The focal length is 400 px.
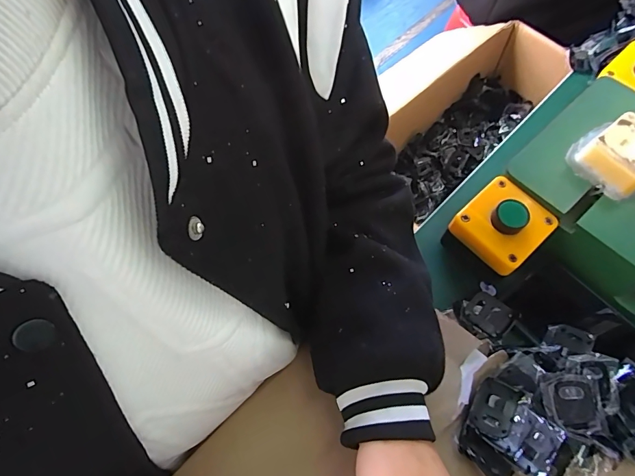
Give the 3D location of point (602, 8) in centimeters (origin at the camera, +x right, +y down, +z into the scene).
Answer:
(55.7, -44.4, 82.6)

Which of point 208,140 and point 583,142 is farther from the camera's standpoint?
point 583,142

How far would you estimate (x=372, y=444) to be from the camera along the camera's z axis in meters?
0.239

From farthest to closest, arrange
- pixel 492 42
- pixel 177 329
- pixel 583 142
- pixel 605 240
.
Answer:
pixel 492 42
pixel 583 142
pixel 605 240
pixel 177 329

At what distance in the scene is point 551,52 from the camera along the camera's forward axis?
2.439 feet

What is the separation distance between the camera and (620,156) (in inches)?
13.53

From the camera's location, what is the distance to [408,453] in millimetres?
232

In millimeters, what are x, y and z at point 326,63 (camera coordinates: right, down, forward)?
(5, -101, 245)

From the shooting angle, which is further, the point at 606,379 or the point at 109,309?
the point at 606,379

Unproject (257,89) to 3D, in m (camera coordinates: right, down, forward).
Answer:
(-0.029, -0.071, 0.201)

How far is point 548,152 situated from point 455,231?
12.0cm

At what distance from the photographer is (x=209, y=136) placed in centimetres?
18.2

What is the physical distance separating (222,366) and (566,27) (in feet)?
3.287

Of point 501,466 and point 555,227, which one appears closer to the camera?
point 501,466

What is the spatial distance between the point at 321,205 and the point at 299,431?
0.192 meters

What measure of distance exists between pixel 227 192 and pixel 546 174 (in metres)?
0.308

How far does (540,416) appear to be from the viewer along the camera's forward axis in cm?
29.7

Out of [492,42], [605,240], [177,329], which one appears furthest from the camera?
[492,42]

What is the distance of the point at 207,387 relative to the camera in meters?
0.256

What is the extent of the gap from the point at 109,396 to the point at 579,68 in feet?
1.900

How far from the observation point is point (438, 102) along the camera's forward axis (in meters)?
0.845

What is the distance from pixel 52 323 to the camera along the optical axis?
0.528ft

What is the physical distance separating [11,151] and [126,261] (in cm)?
5.5
